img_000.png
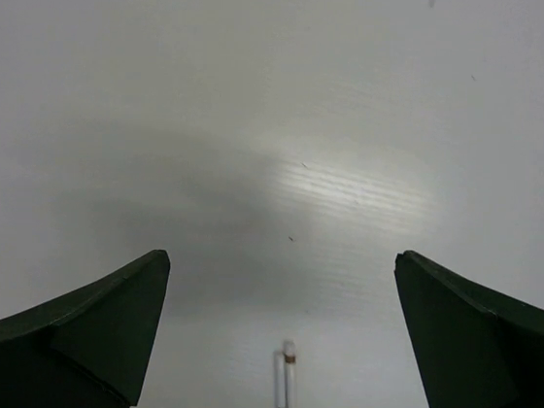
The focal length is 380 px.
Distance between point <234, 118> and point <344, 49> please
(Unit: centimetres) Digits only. 9.2
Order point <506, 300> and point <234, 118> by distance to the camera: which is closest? point <506, 300>
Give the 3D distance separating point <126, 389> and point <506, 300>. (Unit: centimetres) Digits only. 10.5
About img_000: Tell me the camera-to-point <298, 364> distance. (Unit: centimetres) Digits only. 28.2
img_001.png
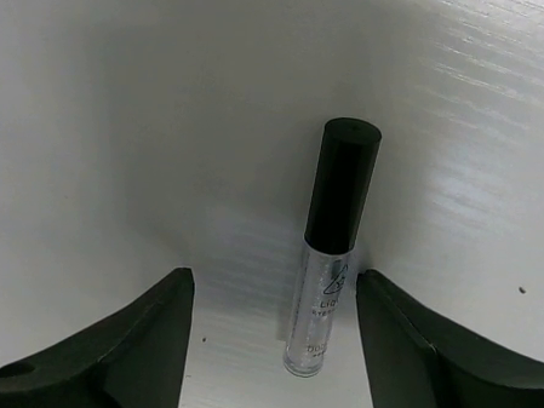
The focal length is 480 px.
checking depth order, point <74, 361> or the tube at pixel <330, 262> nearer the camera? point <74, 361>
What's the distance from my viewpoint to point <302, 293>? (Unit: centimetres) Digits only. 14.4
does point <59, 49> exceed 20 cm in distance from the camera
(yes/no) No.
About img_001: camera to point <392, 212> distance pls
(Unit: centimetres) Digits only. 13.2
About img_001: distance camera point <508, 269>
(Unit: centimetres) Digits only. 13.8
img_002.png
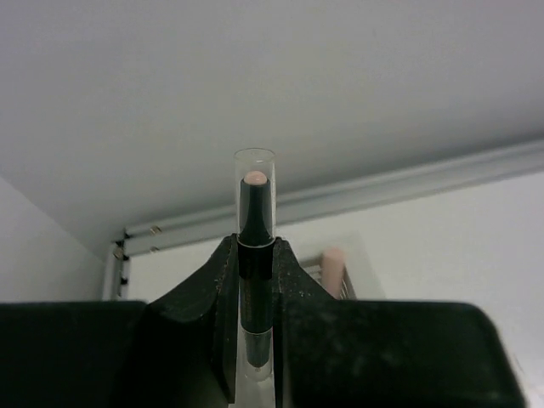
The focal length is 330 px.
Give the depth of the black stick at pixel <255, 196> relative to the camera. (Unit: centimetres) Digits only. 12.7
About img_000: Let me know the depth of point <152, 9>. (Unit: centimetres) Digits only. 26.5
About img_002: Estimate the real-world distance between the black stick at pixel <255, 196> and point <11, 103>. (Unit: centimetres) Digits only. 29.0
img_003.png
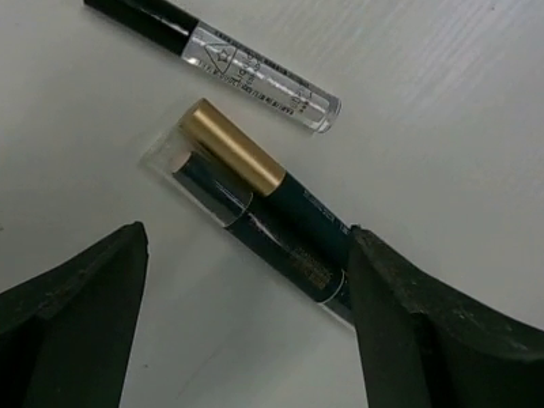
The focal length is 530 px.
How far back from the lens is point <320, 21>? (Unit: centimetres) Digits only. 18.1
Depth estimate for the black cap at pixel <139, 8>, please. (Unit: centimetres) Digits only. 16.2
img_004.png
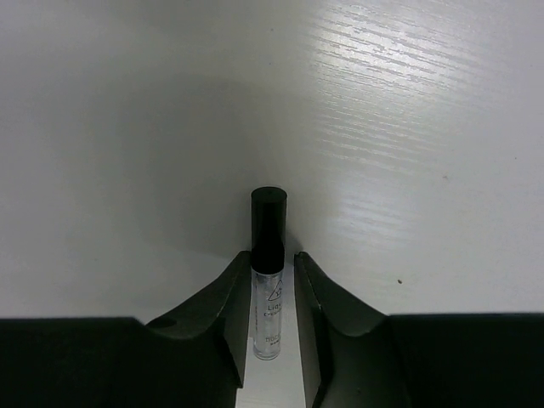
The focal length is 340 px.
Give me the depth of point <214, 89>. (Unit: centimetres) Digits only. 11.4
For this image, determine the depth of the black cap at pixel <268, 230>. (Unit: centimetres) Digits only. 12.9
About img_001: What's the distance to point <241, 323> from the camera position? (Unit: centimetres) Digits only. 16.5
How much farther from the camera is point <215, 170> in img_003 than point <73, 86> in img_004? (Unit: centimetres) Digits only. 7.1
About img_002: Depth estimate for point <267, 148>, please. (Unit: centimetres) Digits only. 37.7
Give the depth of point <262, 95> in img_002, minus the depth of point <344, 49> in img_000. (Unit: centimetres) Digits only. 5.5
